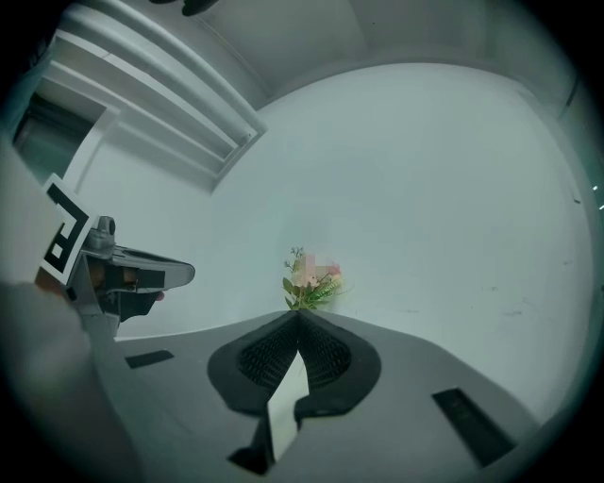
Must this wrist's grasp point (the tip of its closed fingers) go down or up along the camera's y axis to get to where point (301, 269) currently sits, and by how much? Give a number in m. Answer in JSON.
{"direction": "down", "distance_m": 0.033}

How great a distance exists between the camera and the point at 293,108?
812 millimetres

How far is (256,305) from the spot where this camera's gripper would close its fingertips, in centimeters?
54.4

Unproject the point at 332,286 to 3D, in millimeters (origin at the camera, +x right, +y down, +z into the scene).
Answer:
(75, 117, 334)

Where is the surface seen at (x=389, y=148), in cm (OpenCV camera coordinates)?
(33.1, -34.2, 43.9)

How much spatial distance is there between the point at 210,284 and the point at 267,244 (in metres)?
0.498

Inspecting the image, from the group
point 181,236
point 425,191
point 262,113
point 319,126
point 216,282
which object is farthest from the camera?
point 262,113

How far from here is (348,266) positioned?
1.412 ft

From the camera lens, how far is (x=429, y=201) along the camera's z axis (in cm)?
34.6

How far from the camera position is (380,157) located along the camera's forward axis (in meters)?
0.450

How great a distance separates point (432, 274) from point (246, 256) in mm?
716

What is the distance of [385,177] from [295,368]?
65.4 cm

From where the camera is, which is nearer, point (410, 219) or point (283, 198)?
point (410, 219)

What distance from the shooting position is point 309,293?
352 millimetres

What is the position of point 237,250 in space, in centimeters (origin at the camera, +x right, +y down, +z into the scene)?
(-33.4, 6.2, 69.9)

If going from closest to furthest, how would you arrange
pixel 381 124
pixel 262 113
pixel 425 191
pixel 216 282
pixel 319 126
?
pixel 425 191, pixel 381 124, pixel 319 126, pixel 216 282, pixel 262 113

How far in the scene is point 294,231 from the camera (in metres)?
0.556

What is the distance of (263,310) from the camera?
0.537 meters

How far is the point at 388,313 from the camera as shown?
0.341 m

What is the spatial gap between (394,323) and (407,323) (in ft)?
0.123

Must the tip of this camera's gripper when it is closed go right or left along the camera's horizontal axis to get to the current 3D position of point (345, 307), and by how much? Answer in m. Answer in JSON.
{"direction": "right", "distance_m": 0.141}

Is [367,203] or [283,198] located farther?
[283,198]

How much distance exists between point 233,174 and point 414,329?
4.103ft

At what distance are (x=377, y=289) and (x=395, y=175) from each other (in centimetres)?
37.7

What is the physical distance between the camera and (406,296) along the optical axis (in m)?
0.330

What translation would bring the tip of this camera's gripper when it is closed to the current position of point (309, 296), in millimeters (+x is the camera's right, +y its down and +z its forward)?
(25, 96, 243)

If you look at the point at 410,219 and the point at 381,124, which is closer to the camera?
the point at 410,219
